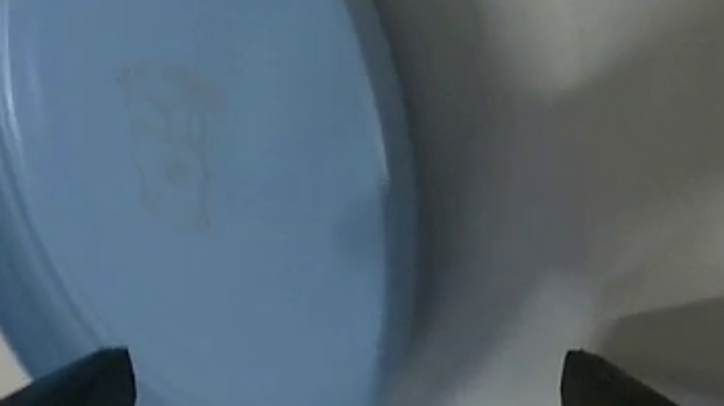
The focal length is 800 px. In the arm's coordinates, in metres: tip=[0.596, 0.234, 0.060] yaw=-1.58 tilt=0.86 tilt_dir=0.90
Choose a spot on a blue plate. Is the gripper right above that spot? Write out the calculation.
Blue plate: at (164, 127)
Where the gripper would land: (453, 312)
Error right in the picture ≈ -0.097 m
Error up in the picture ≈ 0.025 m
Picture right, in the arm's axes = (cos(yaw), sin(yaw)) = (cos(-1.58), sin(-1.58)) = (-0.009, -1.000)
Picture up, in the arm's axes = (-sin(yaw), cos(yaw)) = (1.000, -0.009)
Move = error right · picture right + error up · picture up = -0.097 · (-0.009, -1.000) + 0.025 · (1.000, -0.009) = (0.026, 0.097) m
Target = tip + move = (0.596, 0.234) + (0.026, 0.097) = (0.622, 0.331) m
Distance to move = √(0.026² + 0.097²) = 0.100 m
Lined up (within 0.02 m)? 0.100 ≥ 0.02, so no
